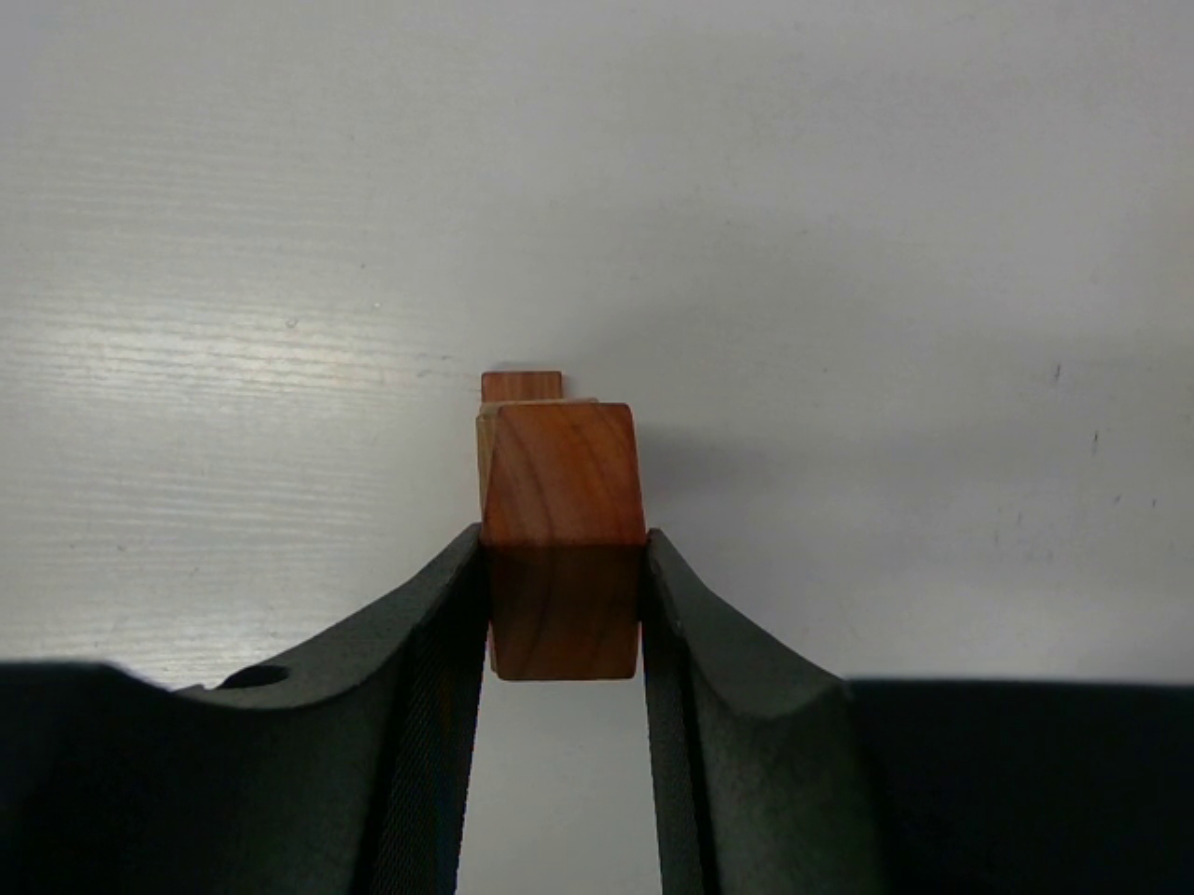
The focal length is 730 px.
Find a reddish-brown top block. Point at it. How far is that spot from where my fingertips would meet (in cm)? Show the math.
Where the fingertips would meet: pixel (565, 539), depth ≈ 14.9 cm
Reddish-brown top block: pixel (560, 532), depth ≈ 14.1 cm
Forward = object depth − fingertip depth = 14.1 − 14.9 = -0.8 cm
Right of the fingertips ≈ -0.1 cm
Down from the fingertips ≈ -0.2 cm
Distance = √(forward² + right² + down²) = √((-0.8)² + (-0.1)² + (-0.2)²) = 0.8 cm
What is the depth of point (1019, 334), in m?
0.317
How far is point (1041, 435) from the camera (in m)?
0.320
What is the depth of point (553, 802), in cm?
29.2
